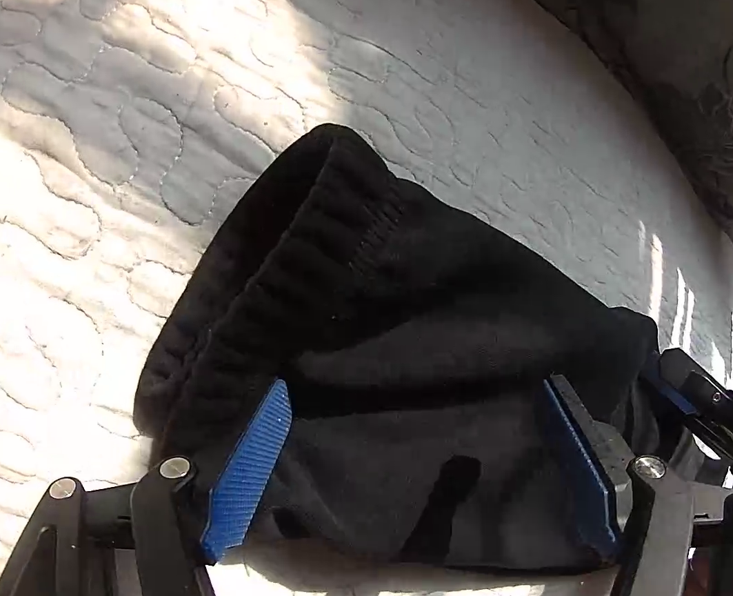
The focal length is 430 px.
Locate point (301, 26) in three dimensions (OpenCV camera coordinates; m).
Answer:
(-0.028, -0.106, 0.142)

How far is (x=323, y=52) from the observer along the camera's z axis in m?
0.146

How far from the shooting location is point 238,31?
0.413 ft

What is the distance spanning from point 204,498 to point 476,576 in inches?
5.55

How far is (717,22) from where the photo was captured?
0.219 meters

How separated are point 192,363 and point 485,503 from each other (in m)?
0.118

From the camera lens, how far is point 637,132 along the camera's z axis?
33.0 centimetres

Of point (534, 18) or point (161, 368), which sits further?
point (534, 18)

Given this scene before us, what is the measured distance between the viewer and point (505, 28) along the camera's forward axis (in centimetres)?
22.7

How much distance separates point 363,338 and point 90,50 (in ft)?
0.414

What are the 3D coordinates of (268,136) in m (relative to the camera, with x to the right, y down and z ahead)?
(-0.033, -0.052, 0.129)

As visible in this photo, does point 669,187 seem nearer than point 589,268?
No

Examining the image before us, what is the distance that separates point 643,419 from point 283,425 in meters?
0.214

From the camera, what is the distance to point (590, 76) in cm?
29.1

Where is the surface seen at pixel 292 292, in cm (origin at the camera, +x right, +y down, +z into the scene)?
(-1.8, -0.1, 10.1)

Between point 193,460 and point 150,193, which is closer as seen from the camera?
point 193,460

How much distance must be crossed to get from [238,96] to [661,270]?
0.333m

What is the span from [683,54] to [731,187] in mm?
249

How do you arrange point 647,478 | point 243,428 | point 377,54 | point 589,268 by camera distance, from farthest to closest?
1. point 589,268
2. point 377,54
3. point 243,428
4. point 647,478

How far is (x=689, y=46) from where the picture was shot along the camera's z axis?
0.262 metres

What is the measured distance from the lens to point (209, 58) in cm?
11.9

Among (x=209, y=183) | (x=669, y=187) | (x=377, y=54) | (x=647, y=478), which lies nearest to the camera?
(x=647, y=478)

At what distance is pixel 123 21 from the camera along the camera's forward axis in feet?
0.333
